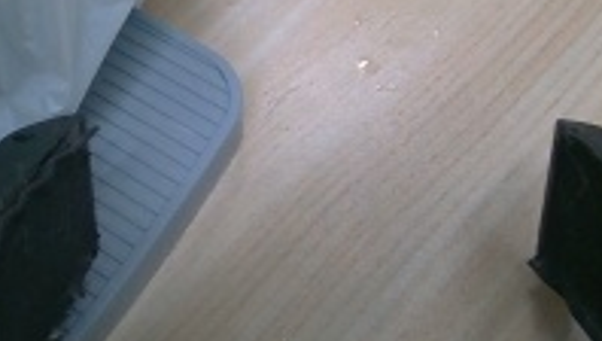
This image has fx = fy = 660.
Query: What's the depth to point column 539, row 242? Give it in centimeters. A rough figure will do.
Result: about 11 cm
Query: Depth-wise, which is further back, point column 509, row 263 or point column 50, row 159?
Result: point column 509, row 263
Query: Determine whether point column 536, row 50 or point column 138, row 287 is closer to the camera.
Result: point column 138, row 287
